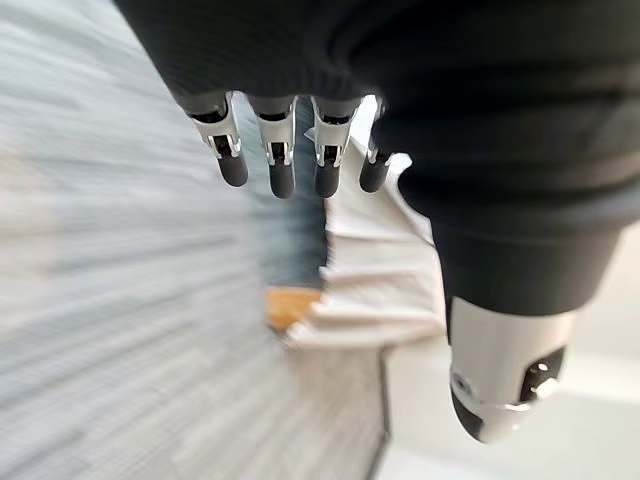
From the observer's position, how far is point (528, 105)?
0.051 metres

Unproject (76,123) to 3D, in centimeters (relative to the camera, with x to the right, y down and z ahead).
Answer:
(-43.6, -23.4, 54.6)

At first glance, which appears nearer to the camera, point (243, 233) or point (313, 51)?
point (313, 51)

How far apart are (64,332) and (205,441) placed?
447mm

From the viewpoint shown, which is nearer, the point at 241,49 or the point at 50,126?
the point at 241,49

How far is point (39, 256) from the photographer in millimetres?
511

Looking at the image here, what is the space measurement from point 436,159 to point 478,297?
0.040m

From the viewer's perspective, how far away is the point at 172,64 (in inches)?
3.05

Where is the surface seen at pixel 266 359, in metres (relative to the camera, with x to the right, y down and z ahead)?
(-0.189, 0.318, 0.980)

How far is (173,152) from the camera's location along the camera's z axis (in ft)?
2.295

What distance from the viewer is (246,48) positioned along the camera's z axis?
6.9 centimetres

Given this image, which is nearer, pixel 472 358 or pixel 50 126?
pixel 472 358

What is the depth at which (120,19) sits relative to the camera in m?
0.602

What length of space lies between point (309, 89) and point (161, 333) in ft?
2.425

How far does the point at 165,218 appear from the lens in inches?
27.15

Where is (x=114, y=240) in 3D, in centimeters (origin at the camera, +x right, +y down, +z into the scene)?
(-40.9, -3.4, 60.6)

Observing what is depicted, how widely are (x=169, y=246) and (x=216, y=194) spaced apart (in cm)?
18.3

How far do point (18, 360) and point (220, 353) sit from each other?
40.5cm

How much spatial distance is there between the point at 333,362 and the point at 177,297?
0.805m

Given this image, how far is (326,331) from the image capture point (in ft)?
2.911

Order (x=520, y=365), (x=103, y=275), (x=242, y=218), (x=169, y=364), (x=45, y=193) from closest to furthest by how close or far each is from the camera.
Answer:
(x=520, y=365) < (x=45, y=193) < (x=103, y=275) < (x=169, y=364) < (x=242, y=218)

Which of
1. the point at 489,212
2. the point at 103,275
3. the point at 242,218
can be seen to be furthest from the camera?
the point at 242,218

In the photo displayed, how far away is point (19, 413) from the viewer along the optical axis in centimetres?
49.4
